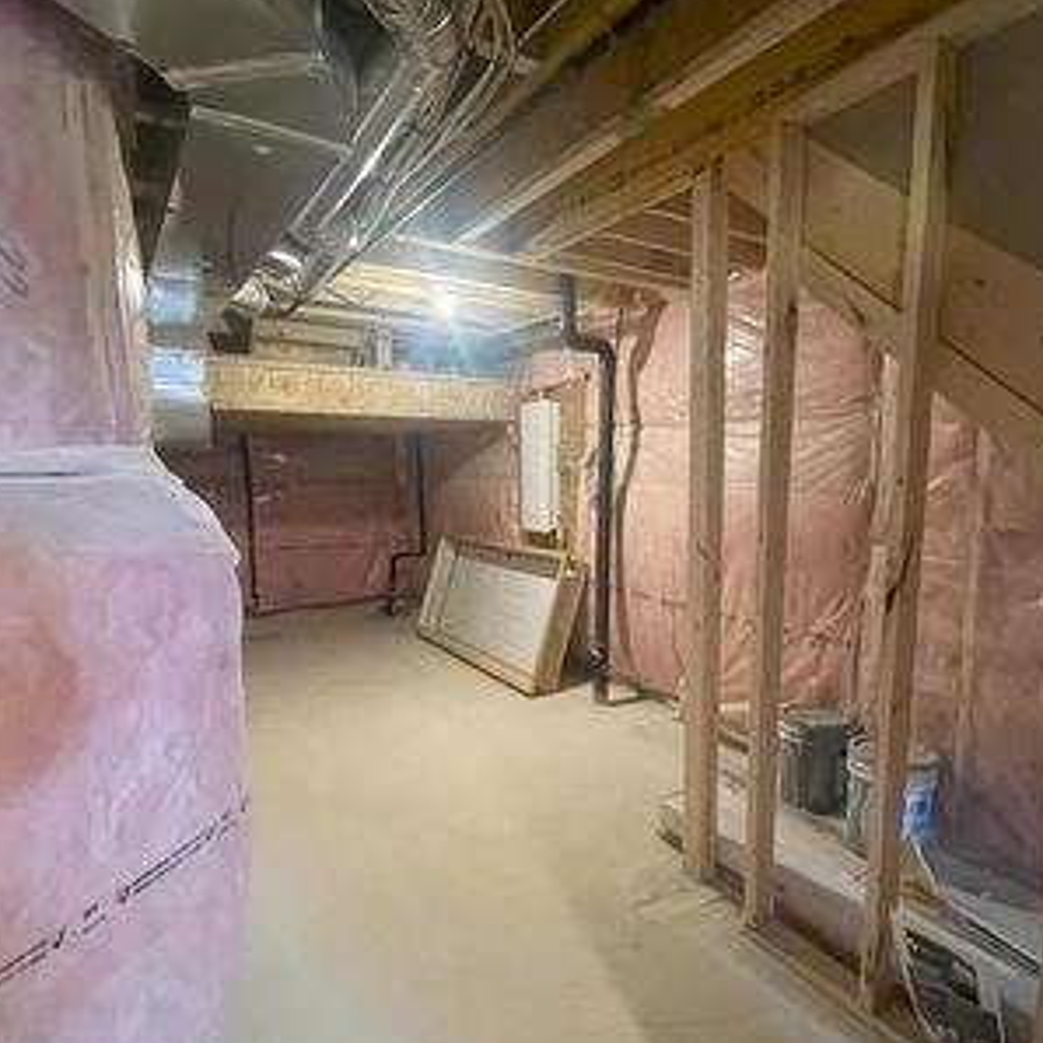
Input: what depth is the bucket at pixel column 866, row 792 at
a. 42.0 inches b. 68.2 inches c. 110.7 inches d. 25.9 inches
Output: c. 110.7 inches
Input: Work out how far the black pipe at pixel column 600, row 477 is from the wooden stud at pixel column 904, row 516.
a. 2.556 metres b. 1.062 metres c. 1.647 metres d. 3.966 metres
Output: a. 2.556 metres
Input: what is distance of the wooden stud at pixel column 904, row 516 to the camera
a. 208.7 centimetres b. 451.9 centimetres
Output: a. 208.7 centimetres
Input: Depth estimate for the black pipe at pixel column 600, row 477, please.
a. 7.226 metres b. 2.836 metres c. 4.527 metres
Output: c. 4.527 metres
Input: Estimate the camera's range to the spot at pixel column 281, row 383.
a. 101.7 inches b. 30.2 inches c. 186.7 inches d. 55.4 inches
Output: c. 186.7 inches
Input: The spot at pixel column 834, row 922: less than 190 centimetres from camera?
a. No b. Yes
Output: a. No
